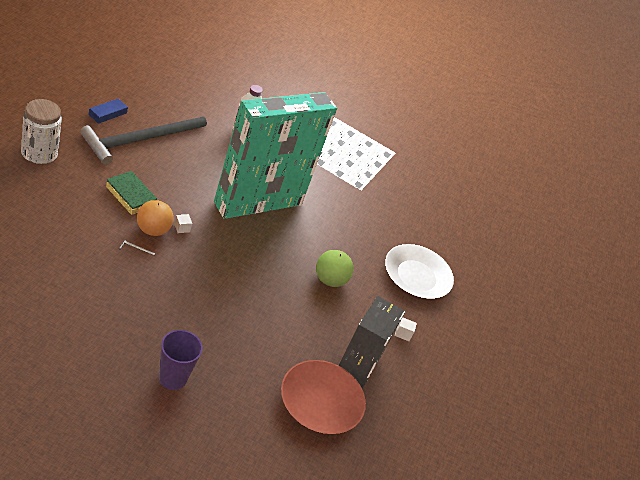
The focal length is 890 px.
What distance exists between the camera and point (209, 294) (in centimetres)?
184.7

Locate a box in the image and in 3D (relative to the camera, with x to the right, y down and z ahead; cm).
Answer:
(371, 339), at (9.8, 19.0, 169.8)

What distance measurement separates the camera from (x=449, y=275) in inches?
81.40

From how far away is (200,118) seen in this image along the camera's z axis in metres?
2.20

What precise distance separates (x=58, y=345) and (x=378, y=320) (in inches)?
23.73

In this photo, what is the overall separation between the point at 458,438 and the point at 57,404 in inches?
30.33

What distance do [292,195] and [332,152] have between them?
272mm

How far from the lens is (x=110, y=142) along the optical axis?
2.06 meters

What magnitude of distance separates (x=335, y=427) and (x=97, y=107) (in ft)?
3.21

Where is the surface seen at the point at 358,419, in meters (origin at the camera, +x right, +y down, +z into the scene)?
(0.073, 0.341, 1.693)

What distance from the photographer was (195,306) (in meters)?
1.81

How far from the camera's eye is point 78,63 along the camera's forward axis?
2.26 metres

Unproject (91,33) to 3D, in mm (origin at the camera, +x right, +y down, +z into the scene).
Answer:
(-606, -548, 2364)

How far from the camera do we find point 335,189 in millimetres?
2198

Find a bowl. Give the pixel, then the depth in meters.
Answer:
[323, 396], 1.741 meters

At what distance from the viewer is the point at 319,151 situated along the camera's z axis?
2003 mm

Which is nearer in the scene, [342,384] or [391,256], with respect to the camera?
[342,384]

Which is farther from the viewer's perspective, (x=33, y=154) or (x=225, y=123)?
(x=225, y=123)

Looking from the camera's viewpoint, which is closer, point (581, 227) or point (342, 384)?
point (342, 384)
